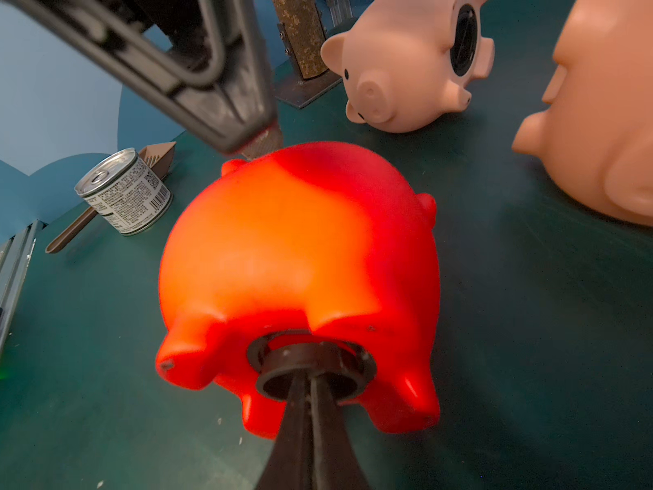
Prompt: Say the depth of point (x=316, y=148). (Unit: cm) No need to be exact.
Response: roughly 10 cm

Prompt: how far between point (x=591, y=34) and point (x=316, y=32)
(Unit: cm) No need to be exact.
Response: roughly 37 cm

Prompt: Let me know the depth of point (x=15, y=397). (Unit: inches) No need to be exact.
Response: roughly 8 in

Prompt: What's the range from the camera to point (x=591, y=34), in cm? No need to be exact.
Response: roughly 12 cm

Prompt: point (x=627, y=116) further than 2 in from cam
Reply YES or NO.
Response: YES

